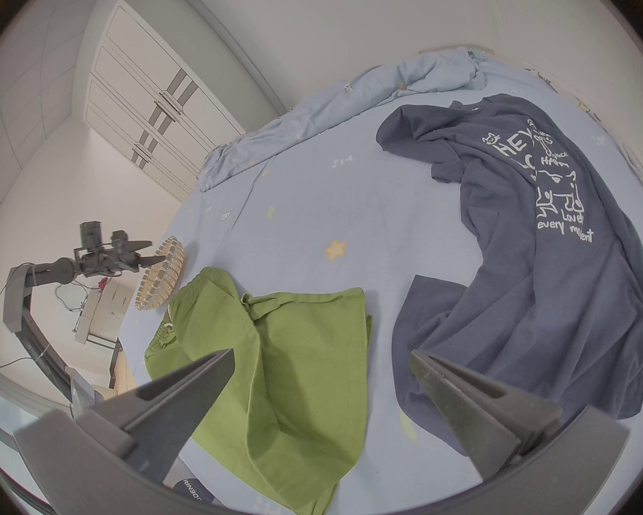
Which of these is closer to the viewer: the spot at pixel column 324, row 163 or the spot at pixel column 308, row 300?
Between the spot at pixel column 324, row 163 and the spot at pixel column 308, row 300, the one more in the foreground is the spot at pixel column 308, row 300.
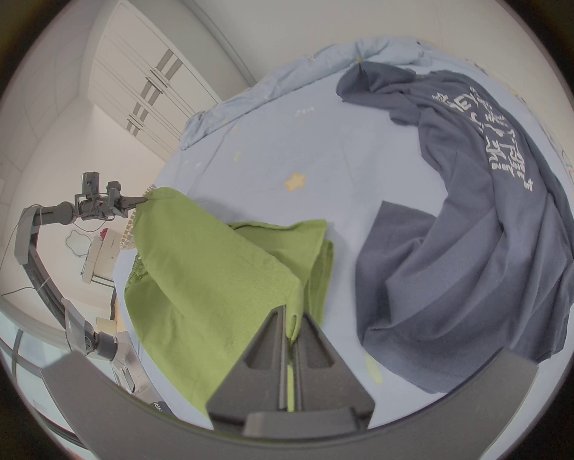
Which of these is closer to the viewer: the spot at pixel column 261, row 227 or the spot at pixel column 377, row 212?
Between the spot at pixel column 261, row 227 and the spot at pixel column 377, row 212, the one more in the foreground is the spot at pixel column 377, row 212.
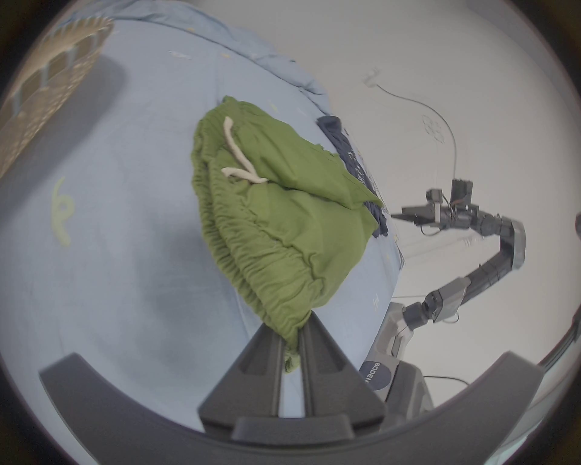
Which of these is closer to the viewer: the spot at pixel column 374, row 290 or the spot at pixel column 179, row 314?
Between the spot at pixel column 374, row 290 and the spot at pixel column 179, row 314, the one more in the foreground is the spot at pixel column 179, row 314.
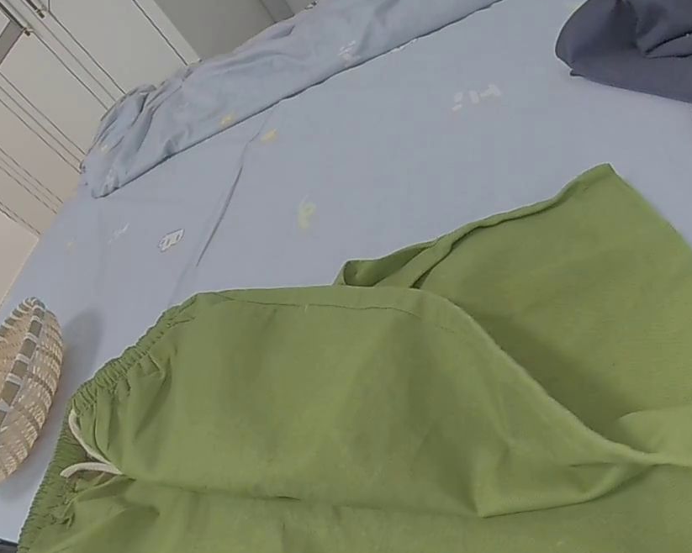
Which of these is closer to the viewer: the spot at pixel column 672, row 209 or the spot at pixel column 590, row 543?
Between the spot at pixel column 672, row 209 and the spot at pixel column 590, row 543, the one more in the foreground is the spot at pixel column 590, row 543.
